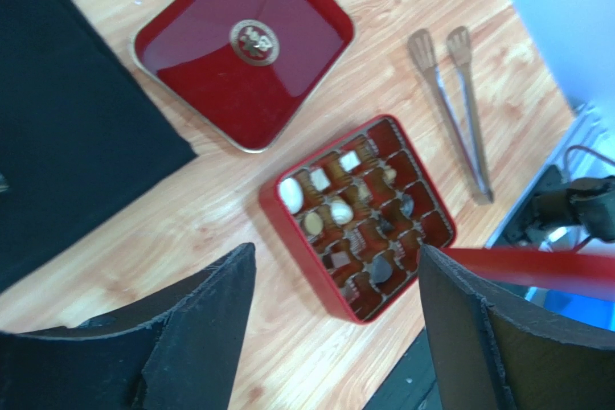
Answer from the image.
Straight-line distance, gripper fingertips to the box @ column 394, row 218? 0.314 m
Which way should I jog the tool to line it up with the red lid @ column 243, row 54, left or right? left
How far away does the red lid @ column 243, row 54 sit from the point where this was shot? 0.418 m
